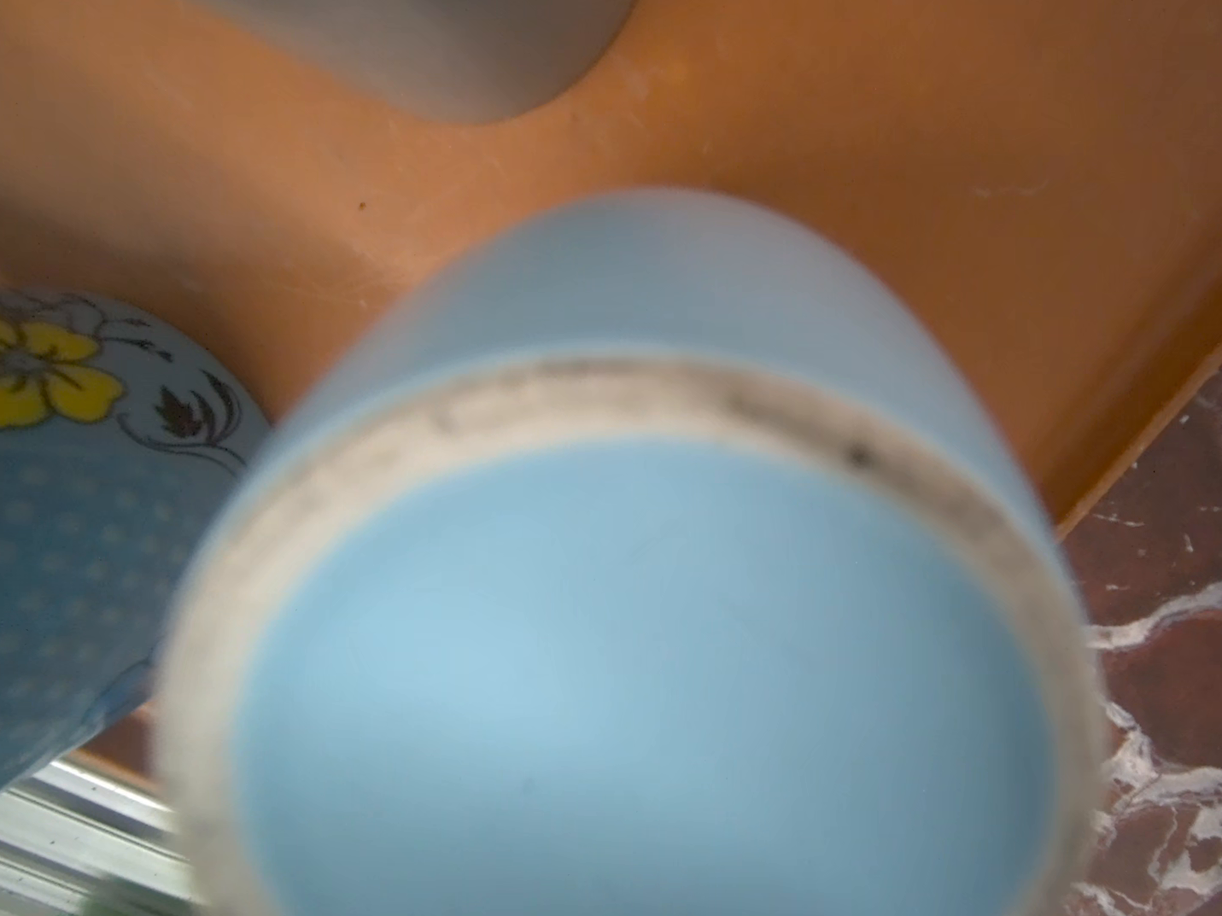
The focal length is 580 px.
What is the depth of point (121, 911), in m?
0.186
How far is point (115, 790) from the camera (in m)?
0.171
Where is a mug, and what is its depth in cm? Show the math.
Position in the image: (79, 431)
Edge pixels: (80, 294), (80, 743)
Size in pixels = 743 - 294 = 449 px
Physical size: about 7.9 cm
Distance = focal length * physical size / size in pixels = 580 * 7.9 / 449 = 10.2 cm
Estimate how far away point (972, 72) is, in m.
0.112
